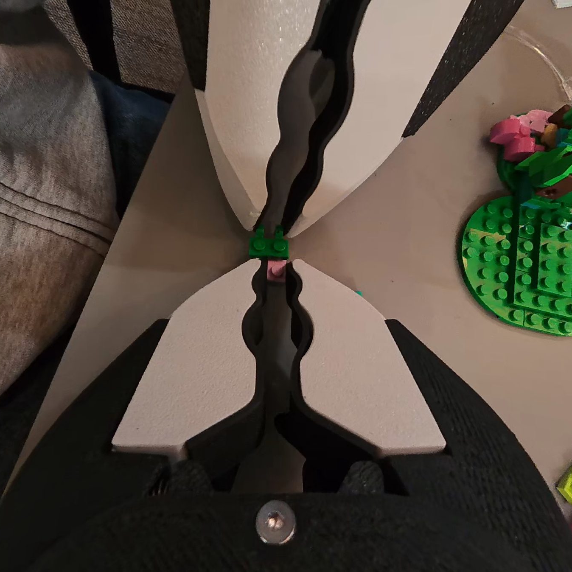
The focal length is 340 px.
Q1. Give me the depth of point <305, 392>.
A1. approx. 0.075 metres

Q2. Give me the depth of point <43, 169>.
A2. approx. 0.175 metres

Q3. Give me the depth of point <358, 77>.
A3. approx. 0.096 metres

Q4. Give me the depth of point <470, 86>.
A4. approx. 0.182 metres

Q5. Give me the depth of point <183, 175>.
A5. approx. 0.153 metres

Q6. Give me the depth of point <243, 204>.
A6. approx. 0.124 metres

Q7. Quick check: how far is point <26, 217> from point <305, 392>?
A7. approx. 0.177 metres

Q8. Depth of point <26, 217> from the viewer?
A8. approx. 0.171 metres

